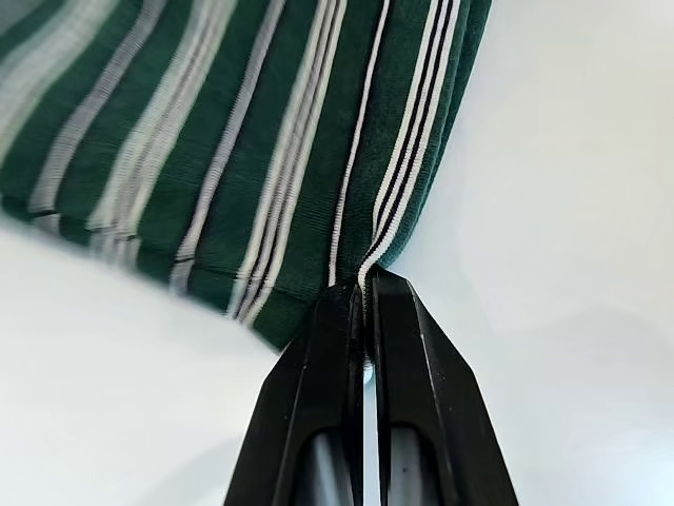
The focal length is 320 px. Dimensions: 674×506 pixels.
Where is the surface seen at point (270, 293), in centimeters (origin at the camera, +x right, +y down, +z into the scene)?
(-2.3, 0.8, 10.0)

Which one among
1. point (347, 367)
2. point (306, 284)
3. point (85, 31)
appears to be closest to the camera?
point (347, 367)

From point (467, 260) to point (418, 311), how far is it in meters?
0.04

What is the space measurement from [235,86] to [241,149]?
0.03 metres

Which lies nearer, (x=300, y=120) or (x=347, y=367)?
(x=347, y=367)

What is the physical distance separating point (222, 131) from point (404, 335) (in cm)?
10.9

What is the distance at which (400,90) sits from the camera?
11.1cm

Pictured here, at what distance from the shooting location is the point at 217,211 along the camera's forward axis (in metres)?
0.12

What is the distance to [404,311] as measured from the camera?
0.07 m

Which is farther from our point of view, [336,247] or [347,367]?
[336,247]

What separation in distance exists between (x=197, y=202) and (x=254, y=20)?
0.263 feet

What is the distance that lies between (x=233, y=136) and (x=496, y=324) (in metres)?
0.12

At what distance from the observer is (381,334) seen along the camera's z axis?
0.214 feet

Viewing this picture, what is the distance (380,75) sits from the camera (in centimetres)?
11.4

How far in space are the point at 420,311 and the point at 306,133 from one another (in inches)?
3.13

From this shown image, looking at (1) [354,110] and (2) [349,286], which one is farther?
(1) [354,110]

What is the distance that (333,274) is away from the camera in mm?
99

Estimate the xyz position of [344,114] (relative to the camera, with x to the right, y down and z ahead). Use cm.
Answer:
(0.0, -5.6, 11.4)

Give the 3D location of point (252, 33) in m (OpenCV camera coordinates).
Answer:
(-0.037, -0.096, 0.129)

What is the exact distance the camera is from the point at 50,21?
143 mm

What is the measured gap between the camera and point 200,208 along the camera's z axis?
118mm

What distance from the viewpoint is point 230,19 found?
13.3 centimetres

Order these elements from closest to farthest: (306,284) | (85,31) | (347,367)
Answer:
(347,367) → (306,284) → (85,31)
